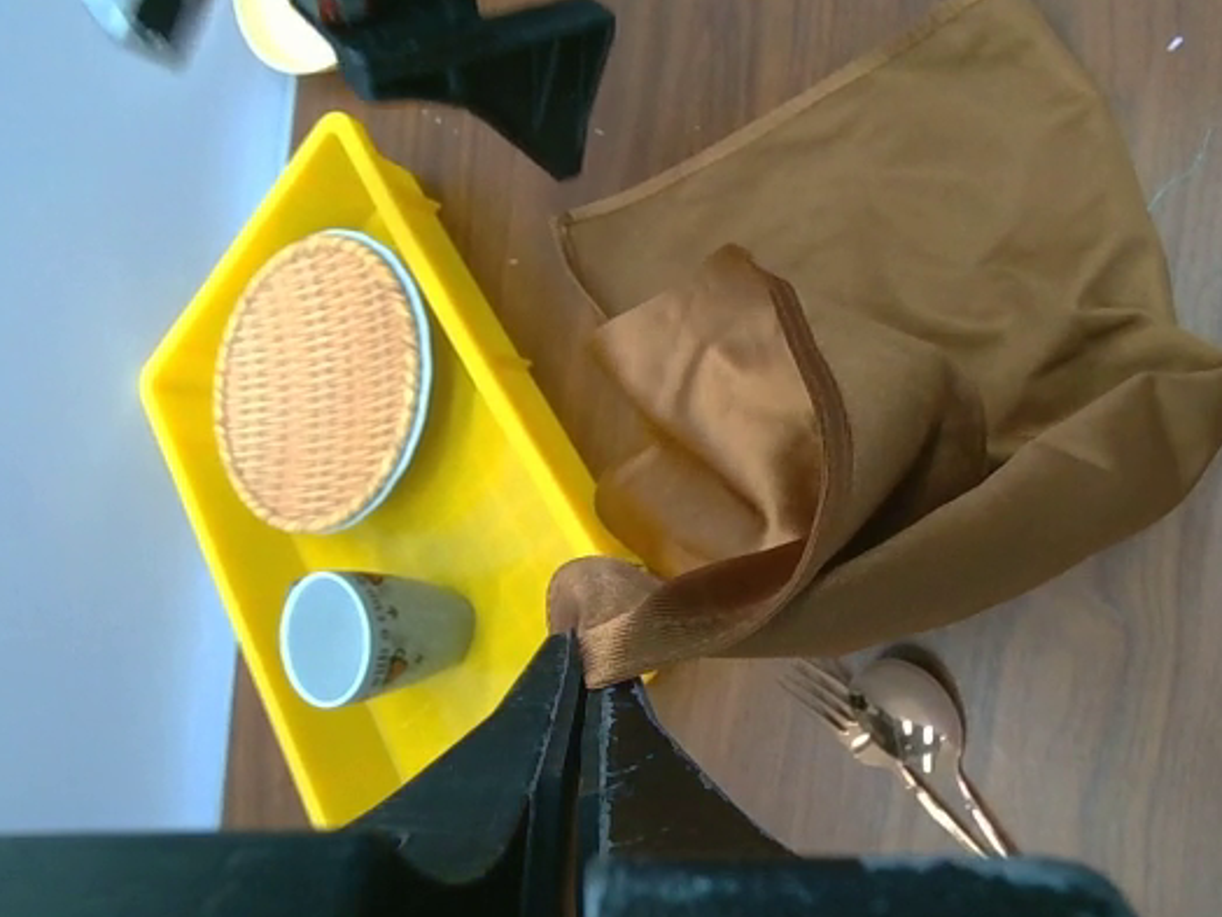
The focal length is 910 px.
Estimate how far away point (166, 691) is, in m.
0.648
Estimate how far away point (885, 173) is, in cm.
40.7
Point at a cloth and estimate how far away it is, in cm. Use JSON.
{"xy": [1015, 397], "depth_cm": 36.8}
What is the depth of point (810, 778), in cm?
41.8
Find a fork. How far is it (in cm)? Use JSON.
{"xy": [901, 733], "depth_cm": 37.5}
